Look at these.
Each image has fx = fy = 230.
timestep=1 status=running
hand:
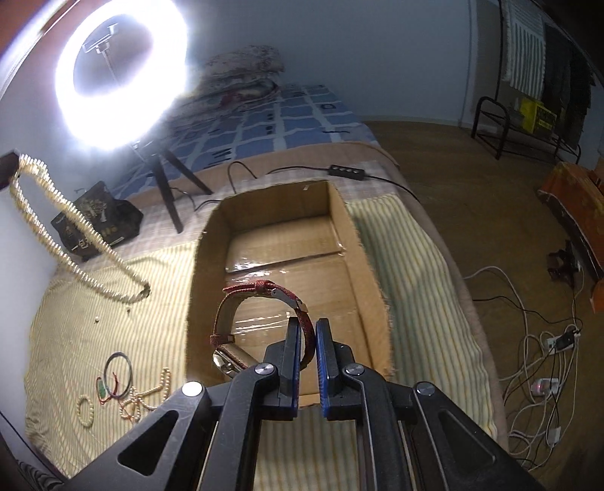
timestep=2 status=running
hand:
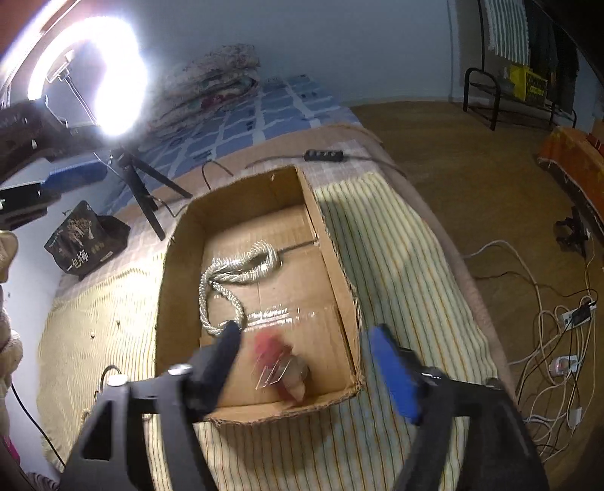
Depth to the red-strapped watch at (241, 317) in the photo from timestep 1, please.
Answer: approximately 26.1 cm
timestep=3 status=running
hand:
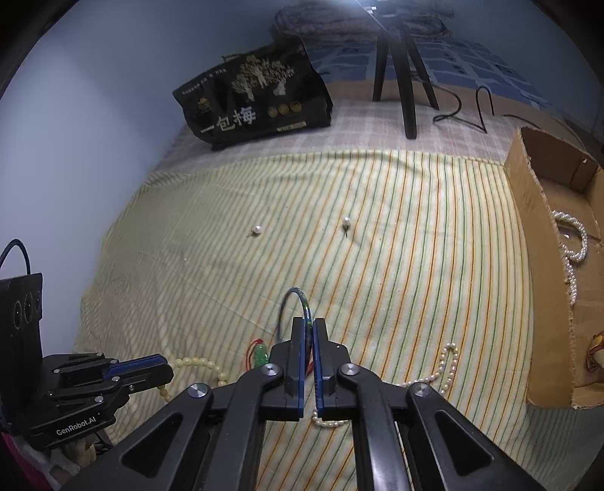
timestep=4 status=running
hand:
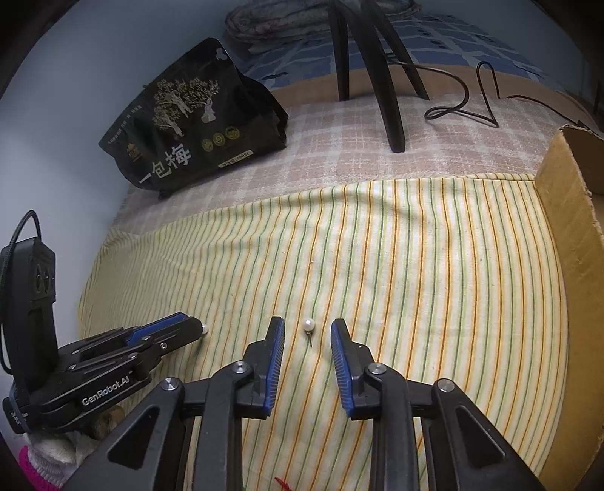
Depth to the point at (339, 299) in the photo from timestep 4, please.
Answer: approximately 14.6 cm
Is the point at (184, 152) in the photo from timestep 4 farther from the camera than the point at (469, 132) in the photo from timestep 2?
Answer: no
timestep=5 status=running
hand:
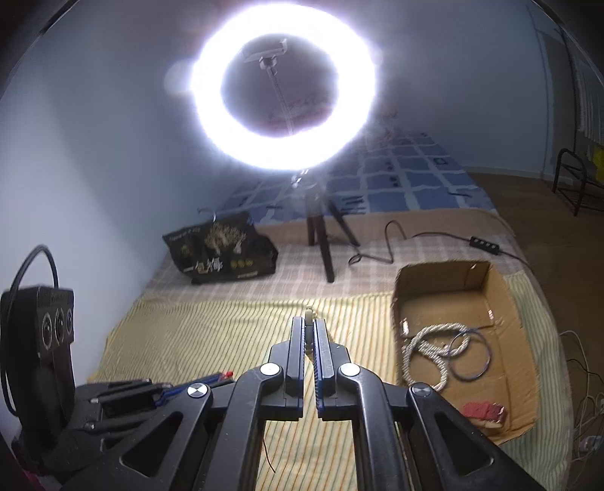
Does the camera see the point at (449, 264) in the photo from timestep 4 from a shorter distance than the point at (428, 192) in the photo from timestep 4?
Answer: yes
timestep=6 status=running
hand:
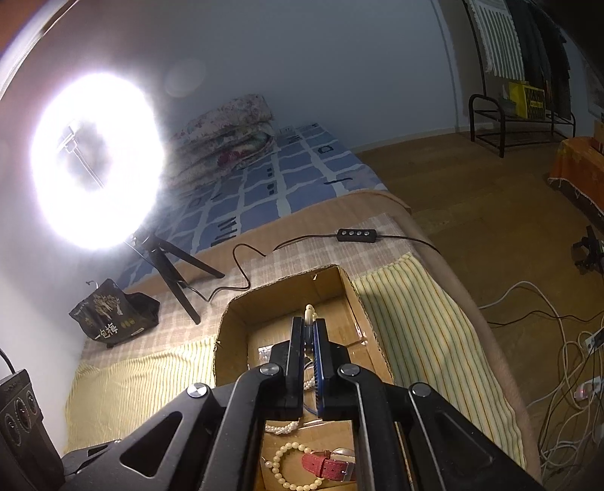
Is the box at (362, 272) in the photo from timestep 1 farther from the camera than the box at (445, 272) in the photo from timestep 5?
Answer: no
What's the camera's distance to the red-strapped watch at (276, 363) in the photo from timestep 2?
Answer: approximately 14.8 cm
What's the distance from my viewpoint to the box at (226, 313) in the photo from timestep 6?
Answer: approximately 29.5 cm
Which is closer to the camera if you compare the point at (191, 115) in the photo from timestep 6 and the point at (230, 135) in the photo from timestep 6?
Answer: the point at (230, 135) in the photo from timestep 6
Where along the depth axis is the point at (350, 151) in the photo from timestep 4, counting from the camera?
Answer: approximately 19.8 cm
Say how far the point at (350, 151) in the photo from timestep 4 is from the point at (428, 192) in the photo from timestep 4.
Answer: approximately 8.8 cm
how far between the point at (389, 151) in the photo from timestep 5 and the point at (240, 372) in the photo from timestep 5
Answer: approximately 106.7 cm
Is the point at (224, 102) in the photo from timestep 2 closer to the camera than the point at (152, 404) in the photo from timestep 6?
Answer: no
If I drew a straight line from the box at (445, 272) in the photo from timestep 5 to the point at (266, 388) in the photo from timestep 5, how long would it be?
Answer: approximately 33.6 cm
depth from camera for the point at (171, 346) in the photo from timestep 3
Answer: approximately 21.7 cm
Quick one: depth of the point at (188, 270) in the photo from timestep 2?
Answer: approximately 26.4 cm
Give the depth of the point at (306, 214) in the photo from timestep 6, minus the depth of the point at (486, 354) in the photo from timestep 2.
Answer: 34.9 cm
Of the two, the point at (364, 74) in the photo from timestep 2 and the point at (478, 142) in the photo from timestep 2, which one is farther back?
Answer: the point at (364, 74) in the photo from timestep 2
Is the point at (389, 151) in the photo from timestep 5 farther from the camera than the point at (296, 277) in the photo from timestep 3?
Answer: yes
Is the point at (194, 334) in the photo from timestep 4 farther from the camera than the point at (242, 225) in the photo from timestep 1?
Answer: no
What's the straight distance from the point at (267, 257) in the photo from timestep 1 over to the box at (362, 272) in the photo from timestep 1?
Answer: approximately 13.4 cm
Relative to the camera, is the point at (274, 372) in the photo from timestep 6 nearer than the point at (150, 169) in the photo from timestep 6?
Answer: yes
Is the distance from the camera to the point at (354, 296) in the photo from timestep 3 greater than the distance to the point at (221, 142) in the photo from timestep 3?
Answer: no
